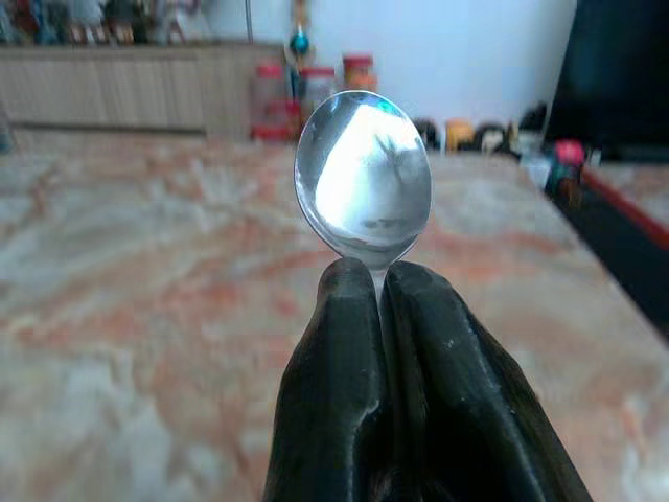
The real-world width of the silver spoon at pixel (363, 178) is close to 4.8 cm.
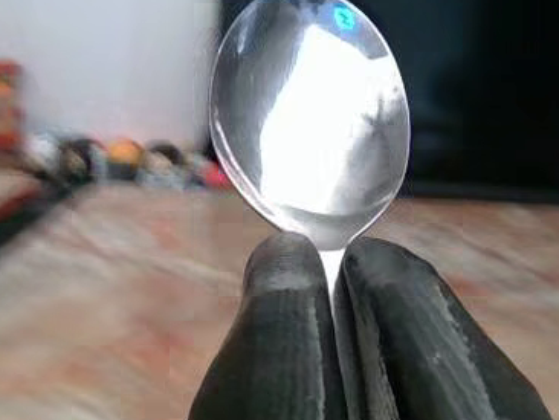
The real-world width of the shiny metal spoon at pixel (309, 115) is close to 4.8 cm.
